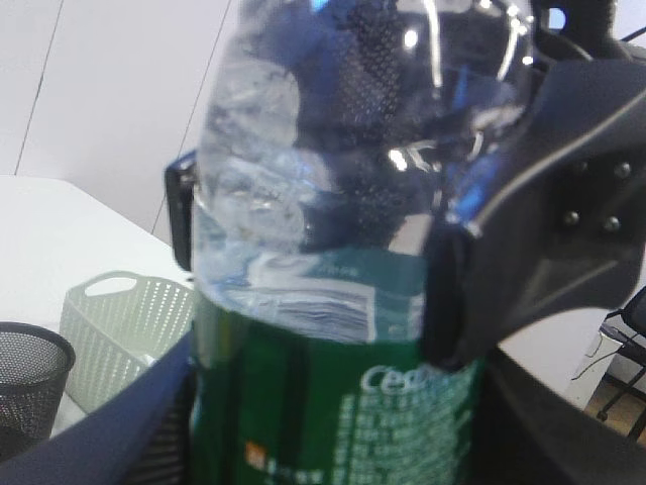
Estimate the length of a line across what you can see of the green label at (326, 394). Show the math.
Real size ≈ 4.9 cm
Opposite edges: (200, 392), (473, 398)
Apparent size = √((473 − 200)² + (398 − 392)²) = 273 px
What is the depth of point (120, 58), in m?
0.966
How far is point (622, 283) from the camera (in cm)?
11.5
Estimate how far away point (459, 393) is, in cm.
8.6
